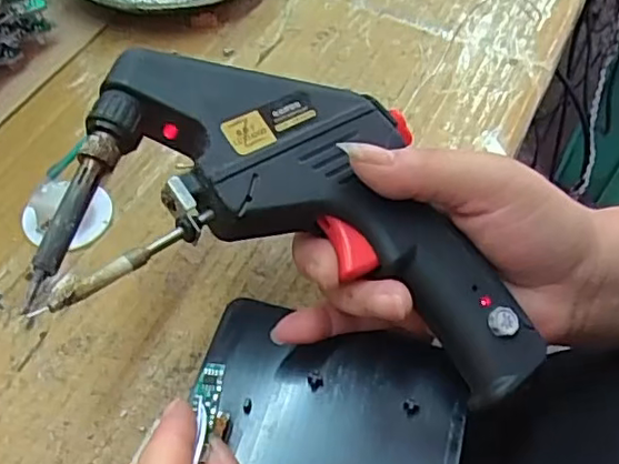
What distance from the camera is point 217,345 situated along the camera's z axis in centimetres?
28.6

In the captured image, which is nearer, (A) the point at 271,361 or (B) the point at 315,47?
(A) the point at 271,361

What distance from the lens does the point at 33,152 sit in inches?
14.10

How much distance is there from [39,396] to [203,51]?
0.233 m

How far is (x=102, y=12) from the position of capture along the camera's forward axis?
0.403m

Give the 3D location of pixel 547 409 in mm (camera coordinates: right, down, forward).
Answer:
(109, 82, 295)

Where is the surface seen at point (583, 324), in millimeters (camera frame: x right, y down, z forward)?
(115, 39, 271)

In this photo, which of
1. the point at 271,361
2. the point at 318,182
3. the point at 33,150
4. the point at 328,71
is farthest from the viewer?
the point at 328,71

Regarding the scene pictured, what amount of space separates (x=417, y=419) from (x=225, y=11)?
281mm

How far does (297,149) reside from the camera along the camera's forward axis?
247 millimetres

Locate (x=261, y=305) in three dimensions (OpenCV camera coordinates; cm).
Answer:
(-2.2, 3.4, 29.6)

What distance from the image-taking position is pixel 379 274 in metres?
0.250

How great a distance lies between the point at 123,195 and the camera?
334 millimetres

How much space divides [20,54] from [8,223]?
0.109 m

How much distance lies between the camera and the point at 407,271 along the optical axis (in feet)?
0.810

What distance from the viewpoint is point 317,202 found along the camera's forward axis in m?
0.243

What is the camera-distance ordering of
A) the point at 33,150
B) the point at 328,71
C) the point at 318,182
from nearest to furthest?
1. the point at 318,182
2. the point at 33,150
3. the point at 328,71

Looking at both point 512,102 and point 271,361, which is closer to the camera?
point 271,361

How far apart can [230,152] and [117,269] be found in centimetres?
5.8

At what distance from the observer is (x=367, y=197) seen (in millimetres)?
248

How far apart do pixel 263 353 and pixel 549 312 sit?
0.121m

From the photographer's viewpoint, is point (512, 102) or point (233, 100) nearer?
point (233, 100)

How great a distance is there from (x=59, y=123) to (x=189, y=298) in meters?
0.143
